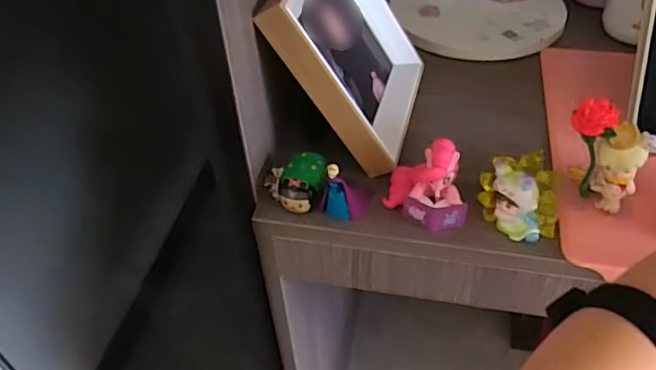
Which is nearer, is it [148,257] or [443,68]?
[443,68]

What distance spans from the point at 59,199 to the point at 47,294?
15.9 cm

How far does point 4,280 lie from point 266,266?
526 millimetres

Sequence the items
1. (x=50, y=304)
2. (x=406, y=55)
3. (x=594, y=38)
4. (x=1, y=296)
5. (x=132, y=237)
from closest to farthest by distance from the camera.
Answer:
(x=406, y=55), (x=594, y=38), (x=1, y=296), (x=50, y=304), (x=132, y=237)

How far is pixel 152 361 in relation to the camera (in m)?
1.17

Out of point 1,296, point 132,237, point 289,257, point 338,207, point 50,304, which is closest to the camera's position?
point 338,207

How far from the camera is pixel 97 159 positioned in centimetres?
97.7

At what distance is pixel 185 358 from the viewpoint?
3.820ft

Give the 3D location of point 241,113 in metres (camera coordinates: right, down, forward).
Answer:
(-0.067, -0.055, 0.427)

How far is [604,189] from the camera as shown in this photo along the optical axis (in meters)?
0.45

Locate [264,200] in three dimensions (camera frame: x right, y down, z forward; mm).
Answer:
(-56, 13, 489)

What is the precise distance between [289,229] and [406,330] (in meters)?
0.77

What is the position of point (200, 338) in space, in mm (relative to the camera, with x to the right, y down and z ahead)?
(-269, 324, 1175)

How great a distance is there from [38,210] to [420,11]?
654mm

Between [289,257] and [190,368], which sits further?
[190,368]

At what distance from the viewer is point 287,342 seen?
611 mm

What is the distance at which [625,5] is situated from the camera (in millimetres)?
632

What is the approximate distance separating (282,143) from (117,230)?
648mm

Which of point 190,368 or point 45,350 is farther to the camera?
point 190,368

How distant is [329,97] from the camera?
46.2 centimetres

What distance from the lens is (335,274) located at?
51.4 cm

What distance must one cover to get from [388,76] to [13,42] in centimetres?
56.1

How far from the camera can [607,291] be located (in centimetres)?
28.8
